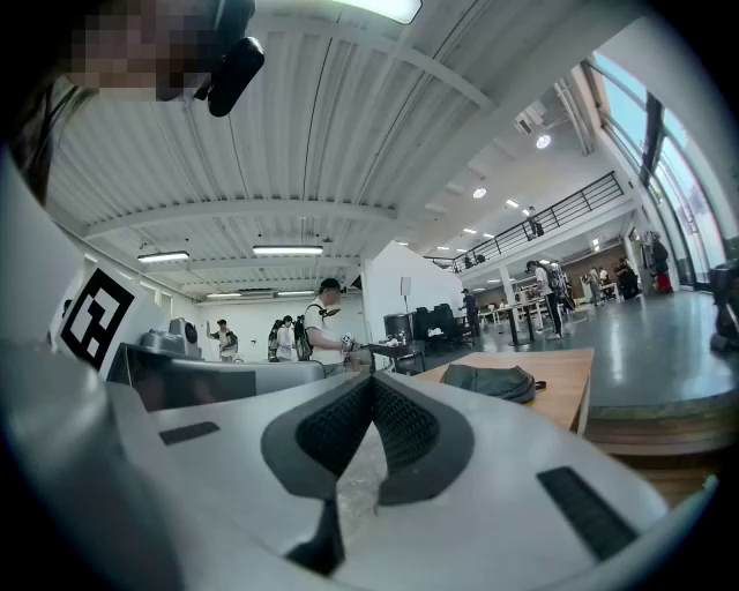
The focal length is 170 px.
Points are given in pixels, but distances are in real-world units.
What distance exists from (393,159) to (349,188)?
0.702m

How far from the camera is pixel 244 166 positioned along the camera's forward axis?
1.465 meters

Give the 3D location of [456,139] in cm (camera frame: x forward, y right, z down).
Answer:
(138.7, 87.6, -157.0)

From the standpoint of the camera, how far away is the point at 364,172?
193.0 cm

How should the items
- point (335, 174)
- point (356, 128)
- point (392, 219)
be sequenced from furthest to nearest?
point (392, 219) > point (335, 174) > point (356, 128)

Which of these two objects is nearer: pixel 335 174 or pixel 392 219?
pixel 335 174

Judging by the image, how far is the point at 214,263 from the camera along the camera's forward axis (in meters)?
3.300

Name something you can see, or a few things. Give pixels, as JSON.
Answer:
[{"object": "table", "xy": [565, 398]}, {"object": "bag", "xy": [490, 380]}]

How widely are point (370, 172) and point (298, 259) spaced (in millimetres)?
2843

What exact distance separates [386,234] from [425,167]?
1.411 meters

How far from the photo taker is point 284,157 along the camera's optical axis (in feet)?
4.982

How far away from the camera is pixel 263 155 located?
4.617 feet

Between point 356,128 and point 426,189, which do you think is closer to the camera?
point 356,128

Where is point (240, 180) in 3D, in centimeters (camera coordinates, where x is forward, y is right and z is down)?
(163.0, -162.5, -132.8)

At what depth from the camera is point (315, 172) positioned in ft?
5.968

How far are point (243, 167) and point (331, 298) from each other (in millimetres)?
1873

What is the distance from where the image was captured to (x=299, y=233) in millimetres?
3075

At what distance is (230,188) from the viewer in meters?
1.689
